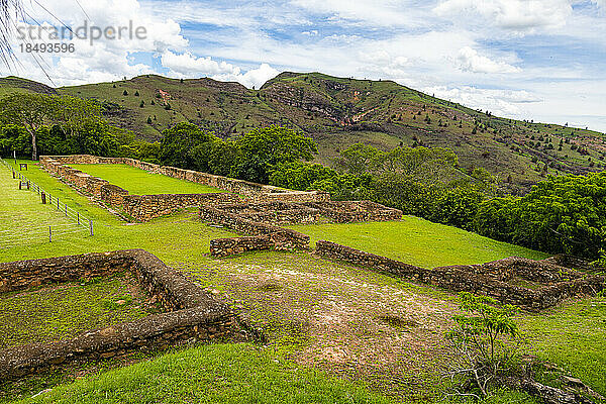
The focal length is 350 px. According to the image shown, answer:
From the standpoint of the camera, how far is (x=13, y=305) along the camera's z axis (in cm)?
686

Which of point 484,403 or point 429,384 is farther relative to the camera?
point 429,384

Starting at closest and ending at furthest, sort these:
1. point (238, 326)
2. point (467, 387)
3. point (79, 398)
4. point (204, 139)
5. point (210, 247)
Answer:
point (79, 398), point (467, 387), point (238, 326), point (210, 247), point (204, 139)

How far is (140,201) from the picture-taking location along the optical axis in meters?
16.4

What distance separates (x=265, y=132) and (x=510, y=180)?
5498cm

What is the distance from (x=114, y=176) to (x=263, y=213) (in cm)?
1882

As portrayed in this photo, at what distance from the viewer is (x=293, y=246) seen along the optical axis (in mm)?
11992

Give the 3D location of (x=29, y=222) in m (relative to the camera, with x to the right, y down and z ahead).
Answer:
(-10.35, 0.78, 13.12)

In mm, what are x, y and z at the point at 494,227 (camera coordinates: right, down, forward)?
(12446, 1675, 22516)

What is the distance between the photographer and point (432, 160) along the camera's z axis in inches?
1962

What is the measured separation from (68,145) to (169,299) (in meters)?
47.5

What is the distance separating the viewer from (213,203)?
19.7 m

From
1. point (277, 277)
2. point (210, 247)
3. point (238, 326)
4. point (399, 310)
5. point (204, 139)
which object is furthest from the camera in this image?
point (204, 139)

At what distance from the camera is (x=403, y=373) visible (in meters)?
4.96

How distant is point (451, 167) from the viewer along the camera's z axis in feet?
168

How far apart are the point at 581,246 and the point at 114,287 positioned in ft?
58.9

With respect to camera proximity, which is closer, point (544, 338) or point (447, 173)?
point (544, 338)

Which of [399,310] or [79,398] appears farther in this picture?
[399,310]

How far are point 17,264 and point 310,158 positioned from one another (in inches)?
1098

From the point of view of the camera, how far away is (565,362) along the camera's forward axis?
521cm

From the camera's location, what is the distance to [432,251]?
14312 millimetres

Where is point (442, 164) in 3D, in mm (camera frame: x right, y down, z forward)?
(20251, -5483, 50125)

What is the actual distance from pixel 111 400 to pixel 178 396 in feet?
2.24
